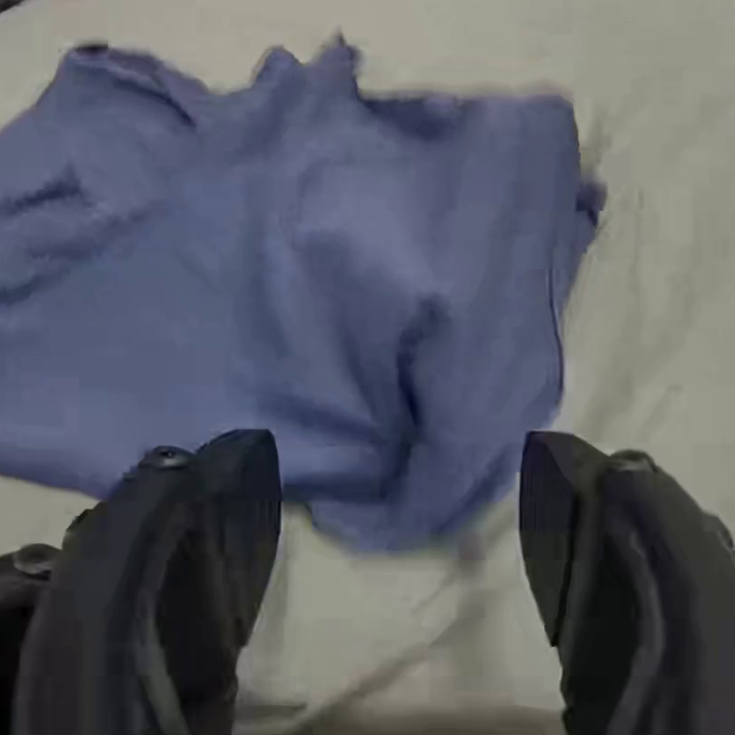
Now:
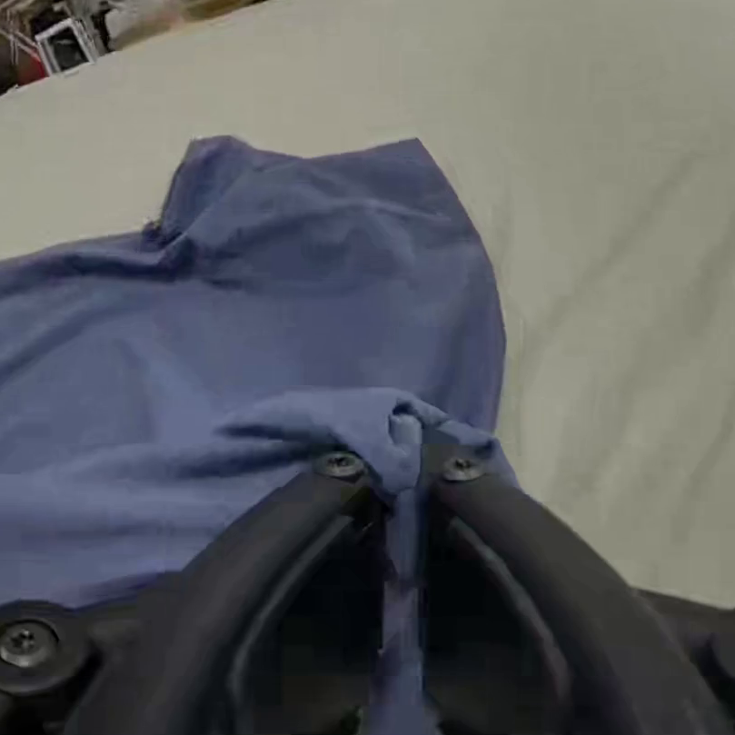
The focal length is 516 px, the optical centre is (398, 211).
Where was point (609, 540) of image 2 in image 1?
[609, 175]
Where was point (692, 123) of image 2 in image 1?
[676, 23]
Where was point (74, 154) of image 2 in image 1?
[181, 8]
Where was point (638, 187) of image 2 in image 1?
[632, 44]
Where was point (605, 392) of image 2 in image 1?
[605, 118]
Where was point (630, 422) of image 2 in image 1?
[621, 131]
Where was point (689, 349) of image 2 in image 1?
[658, 109]
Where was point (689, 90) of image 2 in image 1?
[677, 9]
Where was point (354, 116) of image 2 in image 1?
out of view
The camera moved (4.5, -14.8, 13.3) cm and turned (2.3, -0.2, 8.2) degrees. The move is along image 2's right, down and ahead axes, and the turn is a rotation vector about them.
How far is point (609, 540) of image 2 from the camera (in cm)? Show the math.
Match in image 1: (609, 175)
Lens distortion: too large to triangulate
Depth ≈ 15.5 cm
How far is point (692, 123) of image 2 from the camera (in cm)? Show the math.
Match in image 1: (676, 23)
Lens distortion: too large to triangulate
Depth ≈ 32.7 cm
